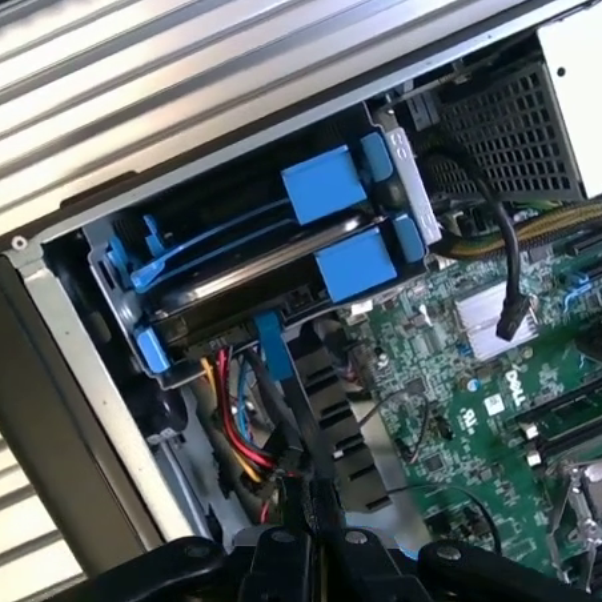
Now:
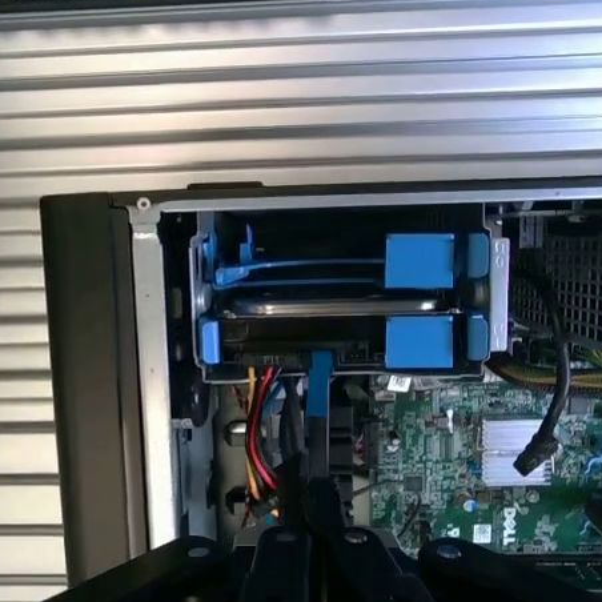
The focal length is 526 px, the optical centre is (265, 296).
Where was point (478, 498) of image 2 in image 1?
[479, 375]
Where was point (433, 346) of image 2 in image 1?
[371, 263]
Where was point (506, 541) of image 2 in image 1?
[518, 401]
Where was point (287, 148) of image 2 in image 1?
[164, 116]
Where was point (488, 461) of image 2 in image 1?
[474, 338]
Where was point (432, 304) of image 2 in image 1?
[355, 221]
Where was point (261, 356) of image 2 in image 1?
[207, 343]
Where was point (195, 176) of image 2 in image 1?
[80, 184]
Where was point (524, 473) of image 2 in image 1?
[508, 338]
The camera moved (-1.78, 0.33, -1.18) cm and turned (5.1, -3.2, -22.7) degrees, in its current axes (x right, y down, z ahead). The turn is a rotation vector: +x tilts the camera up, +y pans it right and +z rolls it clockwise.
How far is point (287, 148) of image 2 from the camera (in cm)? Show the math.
Same point in image 1: (164, 116)
Lens distortion: small
Corrected for the turn = (164, 116) rotated by (-5.1, 3.2, 22.7) degrees = (261, 148)
Shift in x = 261 − 287 = -26 px
Pixels from centre = 261 − 265 = -4 px
Depth = (focal length × move right − pixels from centre × move ahead) ÷ shift = (526 × (-1.78) − (-4) × (-1.18)) ÷ (-26) = (-936.28 − 4.72) ÷ (-26) = -941 ÷ (-26) = 36.2 cm
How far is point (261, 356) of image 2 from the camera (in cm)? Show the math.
Same point in image 1: (207, 343)
Lens distortion: small
Corrected for the turn = (207, 343) rotated by (-5.1, 3.2, 22.7) degrees = (213, 369)
Shift in x = 213 − 261 = -48 px
Pixels from centre = 213 − 265 = -52 px
Depth = (focal length × move right − pixels from centre × move ahead) ÷ shift = (526 × (-1.78) − (-52) × (-1.18)) ÷ (-48) = (-936.28 − 61.36) ÷ (-48) = -997.64 ÷ (-48) = 20.8 cm
